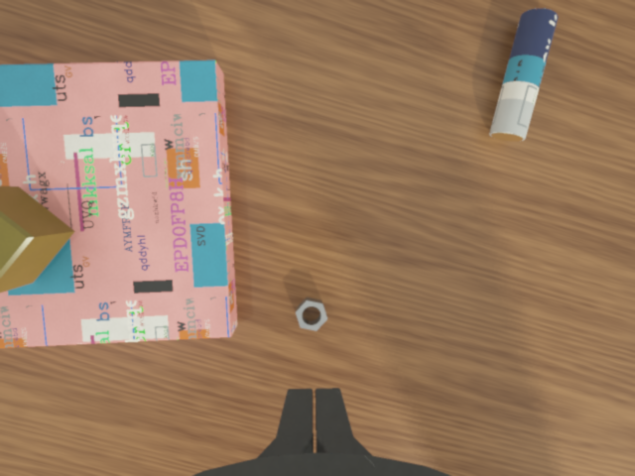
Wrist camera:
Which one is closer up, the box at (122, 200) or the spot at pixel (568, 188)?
The box at (122, 200) is nearer.
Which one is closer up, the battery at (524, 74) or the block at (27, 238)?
The block is nearer.
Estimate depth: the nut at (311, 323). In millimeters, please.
It's roughly 229 mm from the lens.
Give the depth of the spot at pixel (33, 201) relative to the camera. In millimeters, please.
The spot at pixel (33, 201) sits about 195 mm away.
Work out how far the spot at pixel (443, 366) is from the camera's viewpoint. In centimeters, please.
The camera is 24.1 cm from the spot at pixel (443, 366).
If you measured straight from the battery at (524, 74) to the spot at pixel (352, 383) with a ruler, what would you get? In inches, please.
I'd say 7.7 in.
